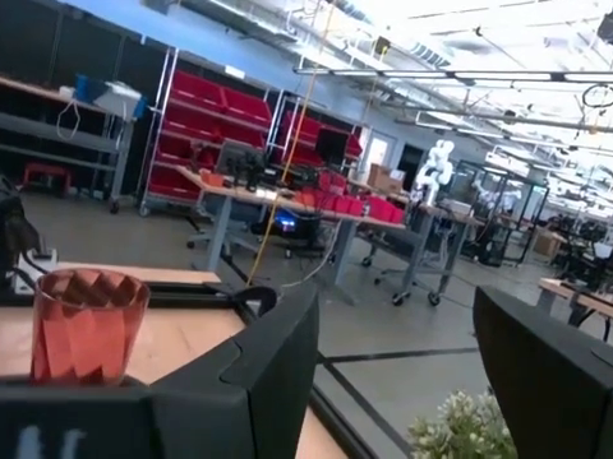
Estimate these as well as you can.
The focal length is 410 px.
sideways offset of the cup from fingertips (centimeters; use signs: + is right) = -26.1
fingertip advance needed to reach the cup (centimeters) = 20.5
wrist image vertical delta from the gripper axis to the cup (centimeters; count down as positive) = 15.5
